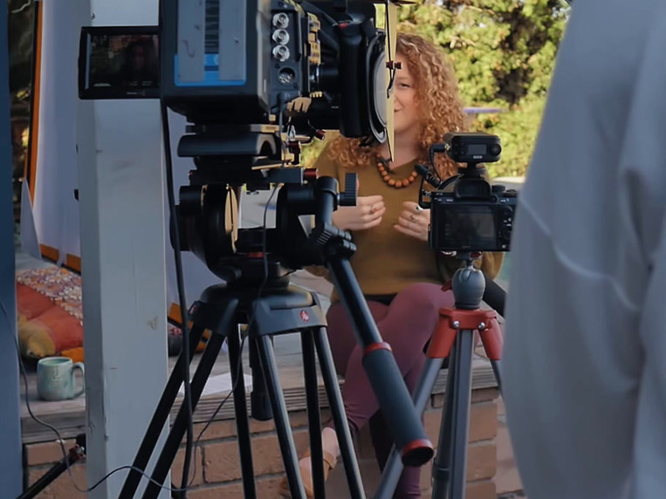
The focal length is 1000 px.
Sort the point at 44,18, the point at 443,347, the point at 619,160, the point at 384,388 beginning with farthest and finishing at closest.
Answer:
the point at 44,18 > the point at 443,347 > the point at 384,388 > the point at 619,160

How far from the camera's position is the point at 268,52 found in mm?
1424

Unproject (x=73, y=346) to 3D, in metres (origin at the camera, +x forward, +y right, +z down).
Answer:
(3.28, -0.80, 0.30)

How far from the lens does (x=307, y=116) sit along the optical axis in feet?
5.32

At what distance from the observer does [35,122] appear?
308cm

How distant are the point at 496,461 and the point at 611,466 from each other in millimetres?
2693

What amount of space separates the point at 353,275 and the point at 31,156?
1953 mm

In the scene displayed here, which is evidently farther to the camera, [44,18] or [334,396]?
[44,18]

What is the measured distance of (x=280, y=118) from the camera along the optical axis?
1515 millimetres

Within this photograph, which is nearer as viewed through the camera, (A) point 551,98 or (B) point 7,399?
(A) point 551,98

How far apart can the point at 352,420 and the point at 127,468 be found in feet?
4.36

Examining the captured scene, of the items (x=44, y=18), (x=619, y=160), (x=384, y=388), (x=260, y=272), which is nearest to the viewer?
(x=619, y=160)

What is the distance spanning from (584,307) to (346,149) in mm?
2566

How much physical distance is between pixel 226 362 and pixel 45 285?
0.92 m

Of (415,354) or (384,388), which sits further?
(415,354)

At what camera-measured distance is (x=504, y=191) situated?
2316 millimetres

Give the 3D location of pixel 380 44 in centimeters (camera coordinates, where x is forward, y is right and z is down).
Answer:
(162, 8, -33)

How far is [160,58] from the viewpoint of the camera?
4.58ft

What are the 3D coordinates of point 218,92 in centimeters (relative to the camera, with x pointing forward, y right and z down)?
(137, -15, -21)

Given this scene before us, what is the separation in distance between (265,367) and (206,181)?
1.03 ft

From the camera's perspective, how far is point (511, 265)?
2.53 feet

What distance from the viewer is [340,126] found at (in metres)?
1.61

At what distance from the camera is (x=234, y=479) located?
290cm
